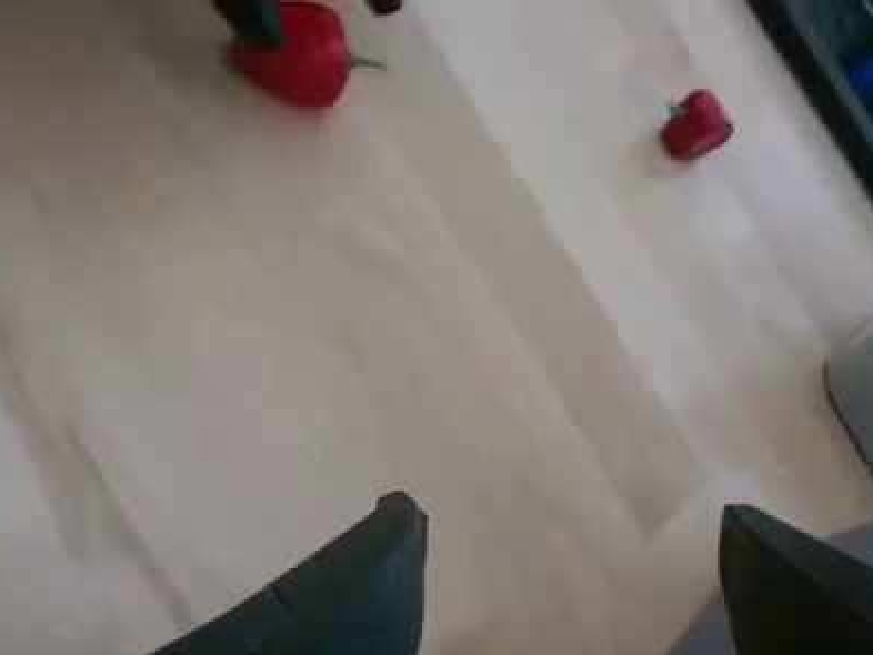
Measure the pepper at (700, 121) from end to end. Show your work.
True size ≈ 3.2 cm
Endpoints: (662, 145), (721, 109)
Apparent size = √((721 − 662)² + (145 − 109)²) = 69 px
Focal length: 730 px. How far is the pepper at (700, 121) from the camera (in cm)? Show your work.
Distance from the camera = focal length × true size ÷ apparent size = 730 × 3.2 ÷ 69 = 33.9 cm
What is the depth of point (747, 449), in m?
0.31
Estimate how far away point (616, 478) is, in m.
0.26
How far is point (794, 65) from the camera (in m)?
0.48
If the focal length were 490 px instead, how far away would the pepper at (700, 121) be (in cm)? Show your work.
Distance from the camera = focal length × true size ÷ apparent size = 490 × 3.2 ÷ 69 = 22.7 cm
